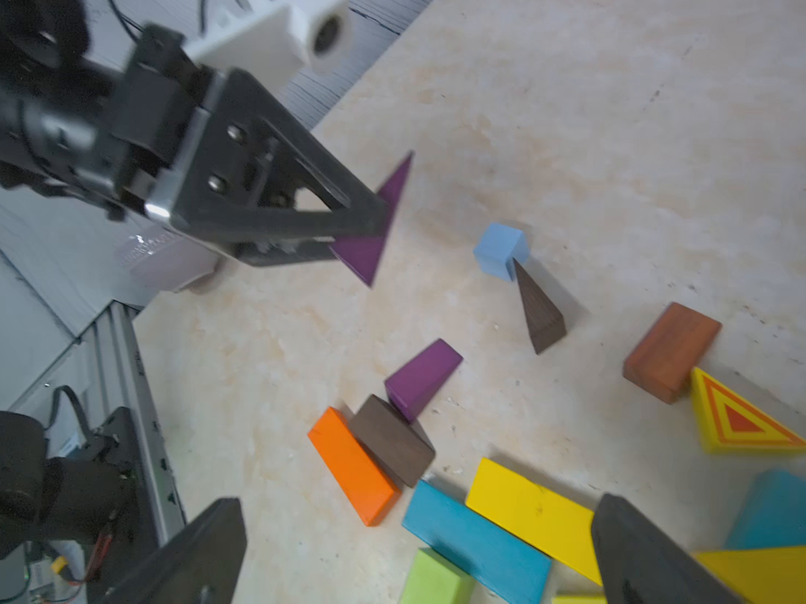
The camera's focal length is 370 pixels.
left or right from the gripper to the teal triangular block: Right.
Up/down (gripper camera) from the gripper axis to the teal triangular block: Down.
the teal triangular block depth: 16 cm.
